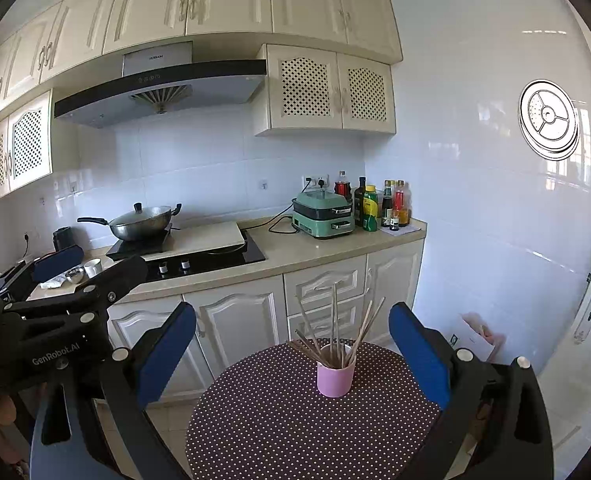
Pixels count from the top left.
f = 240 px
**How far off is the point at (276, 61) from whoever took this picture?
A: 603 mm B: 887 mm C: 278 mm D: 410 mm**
B

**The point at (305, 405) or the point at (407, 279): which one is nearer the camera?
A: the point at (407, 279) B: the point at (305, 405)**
B

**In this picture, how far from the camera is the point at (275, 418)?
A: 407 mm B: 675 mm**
A

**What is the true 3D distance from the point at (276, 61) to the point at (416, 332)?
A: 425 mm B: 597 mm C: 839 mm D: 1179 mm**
D

